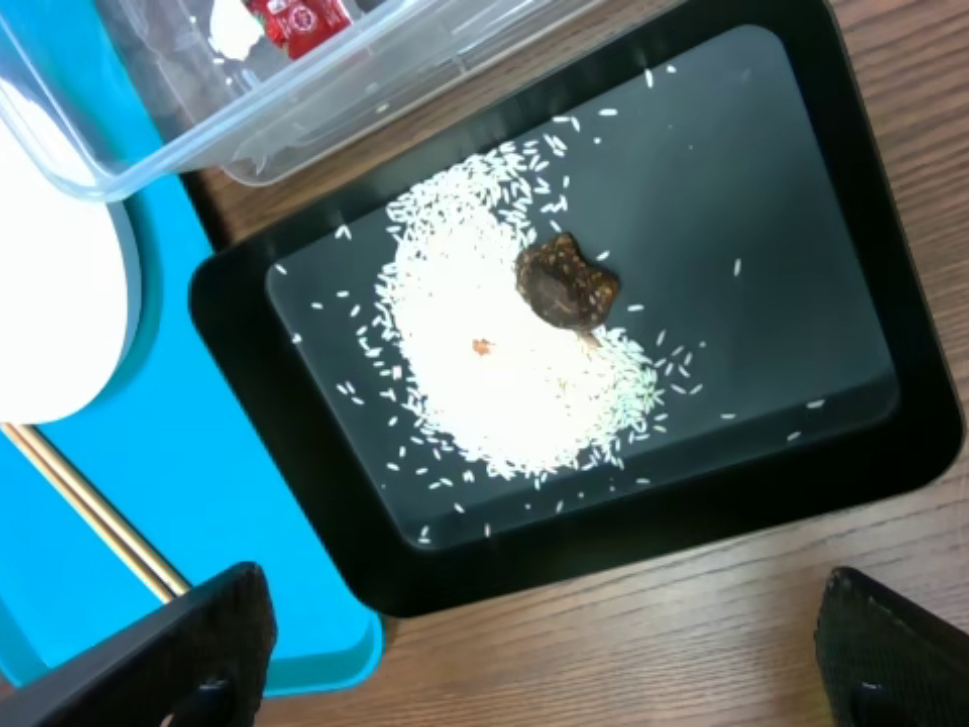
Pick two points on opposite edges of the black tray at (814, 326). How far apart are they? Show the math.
Physical size ~ 27.2 cm
Edges: (253, 420), (895, 215)
Size in the image = sqrt((895 - 253)**2 + (420 - 215)**2) = 674 px
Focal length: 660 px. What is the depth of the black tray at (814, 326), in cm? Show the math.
Depth = focal length * physical size / size in the image = 660 * 27.2 / 674 = 26.6 cm
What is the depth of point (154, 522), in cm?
38.2
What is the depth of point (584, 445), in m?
0.303
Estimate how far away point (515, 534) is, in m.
0.326
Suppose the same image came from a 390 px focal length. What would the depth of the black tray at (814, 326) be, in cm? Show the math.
Depth = focal length * physical size / size in the image = 390 * 27.2 / 674 = 15.7 cm
